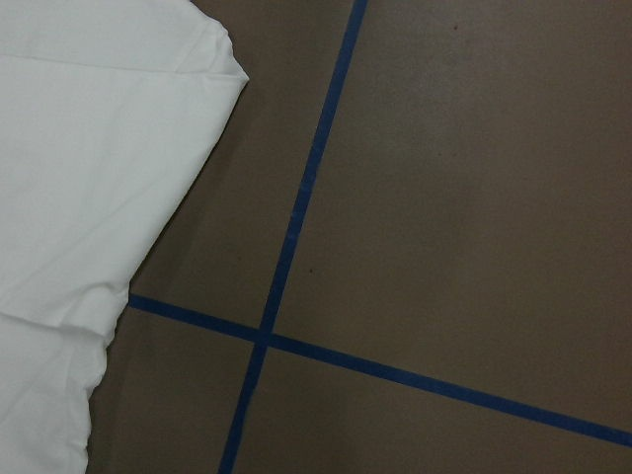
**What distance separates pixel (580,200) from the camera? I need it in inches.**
The range from the camera to pixel (580,200) is 13.3 in.

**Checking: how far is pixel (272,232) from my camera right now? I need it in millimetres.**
In camera coordinates, pixel (272,232) has a depth of 342 mm.

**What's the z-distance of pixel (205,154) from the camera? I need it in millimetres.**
The distance from the camera to pixel (205,154) is 345 mm.

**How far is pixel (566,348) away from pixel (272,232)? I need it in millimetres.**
The Euclidean distance from pixel (566,348) to pixel (272,232) measures 231 mm.

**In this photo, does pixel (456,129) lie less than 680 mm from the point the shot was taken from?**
yes

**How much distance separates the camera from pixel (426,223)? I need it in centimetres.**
From where the picture was taken, pixel (426,223) is about 33.9 cm away.

